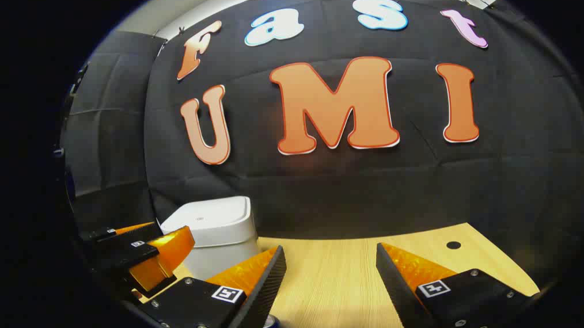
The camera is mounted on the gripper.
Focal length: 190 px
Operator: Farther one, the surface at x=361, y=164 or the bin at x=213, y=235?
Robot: the surface at x=361, y=164
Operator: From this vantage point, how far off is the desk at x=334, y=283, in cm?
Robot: 40.8 centimetres
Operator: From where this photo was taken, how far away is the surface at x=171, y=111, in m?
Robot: 0.640 metres
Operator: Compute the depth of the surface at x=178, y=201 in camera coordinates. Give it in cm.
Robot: 67.8 centimetres
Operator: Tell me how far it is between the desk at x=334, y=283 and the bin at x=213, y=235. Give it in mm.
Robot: 351 millimetres
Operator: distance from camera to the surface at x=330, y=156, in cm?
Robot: 56.5 centimetres
